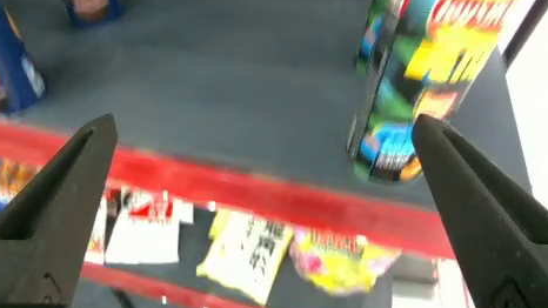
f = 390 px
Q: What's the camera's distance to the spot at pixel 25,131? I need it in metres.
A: 0.345 m.
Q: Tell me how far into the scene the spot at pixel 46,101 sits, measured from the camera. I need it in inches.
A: 14.5 in.
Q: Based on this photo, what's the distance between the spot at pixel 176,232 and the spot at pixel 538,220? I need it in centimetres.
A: 67.6 cm.
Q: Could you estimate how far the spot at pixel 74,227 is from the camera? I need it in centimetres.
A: 8.9 cm.
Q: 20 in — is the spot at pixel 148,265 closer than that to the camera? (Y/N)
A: N.
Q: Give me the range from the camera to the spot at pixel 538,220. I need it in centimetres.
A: 8.7 cm.
